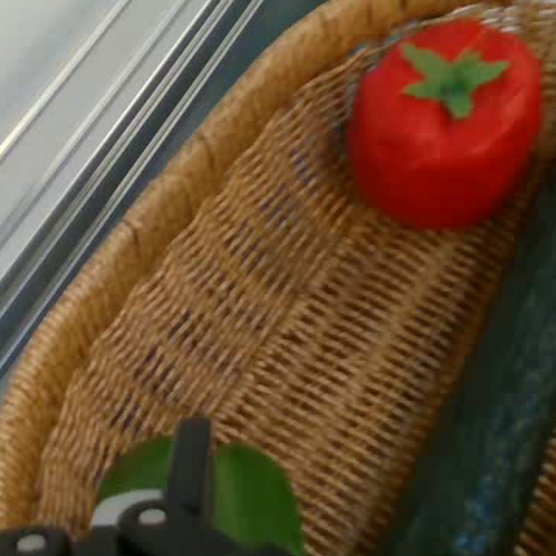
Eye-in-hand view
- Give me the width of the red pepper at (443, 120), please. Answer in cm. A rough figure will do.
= 7
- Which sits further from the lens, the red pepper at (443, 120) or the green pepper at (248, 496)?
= red pepper
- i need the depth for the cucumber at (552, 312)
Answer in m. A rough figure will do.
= 0.31
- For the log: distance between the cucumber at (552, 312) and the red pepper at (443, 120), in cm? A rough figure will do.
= 8
